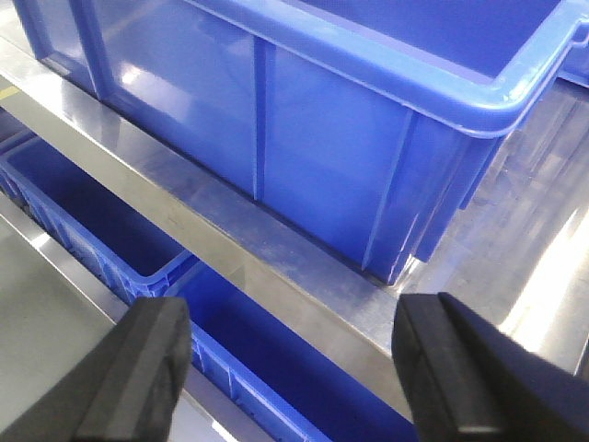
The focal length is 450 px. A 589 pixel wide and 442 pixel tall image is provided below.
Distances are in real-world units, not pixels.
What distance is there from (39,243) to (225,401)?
0.48 metres

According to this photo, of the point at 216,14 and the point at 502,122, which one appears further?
the point at 216,14

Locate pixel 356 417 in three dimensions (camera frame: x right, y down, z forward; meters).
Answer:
(0.103, 0.342, 0.744)

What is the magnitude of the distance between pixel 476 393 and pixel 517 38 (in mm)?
485

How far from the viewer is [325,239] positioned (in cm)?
33.7

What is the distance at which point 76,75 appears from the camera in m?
0.44

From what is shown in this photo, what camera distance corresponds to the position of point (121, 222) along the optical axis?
99.0cm

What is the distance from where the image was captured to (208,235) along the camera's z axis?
0.34 m

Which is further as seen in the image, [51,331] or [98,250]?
[51,331]

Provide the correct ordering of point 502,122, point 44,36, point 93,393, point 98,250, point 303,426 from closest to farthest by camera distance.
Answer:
point 93,393
point 502,122
point 44,36
point 303,426
point 98,250

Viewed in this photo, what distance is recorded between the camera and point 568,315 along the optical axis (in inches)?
12.65

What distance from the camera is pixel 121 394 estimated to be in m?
0.08

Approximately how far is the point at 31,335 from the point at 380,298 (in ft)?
3.77

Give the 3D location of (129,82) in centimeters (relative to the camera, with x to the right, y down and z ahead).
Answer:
(-13.9, -10.6, 39.1)

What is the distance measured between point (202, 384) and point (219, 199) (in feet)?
1.60

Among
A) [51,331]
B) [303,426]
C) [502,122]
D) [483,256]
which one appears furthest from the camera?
[51,331]

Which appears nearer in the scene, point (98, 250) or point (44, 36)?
point (44, 36)

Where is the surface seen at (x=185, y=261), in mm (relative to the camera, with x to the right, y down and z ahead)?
(-165, 85, 702)

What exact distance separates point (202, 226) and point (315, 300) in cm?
10.4

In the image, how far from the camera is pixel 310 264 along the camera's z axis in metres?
0.31

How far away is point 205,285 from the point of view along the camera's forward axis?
70.4cm

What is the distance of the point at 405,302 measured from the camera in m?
0.11

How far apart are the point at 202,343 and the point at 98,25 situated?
0.45m
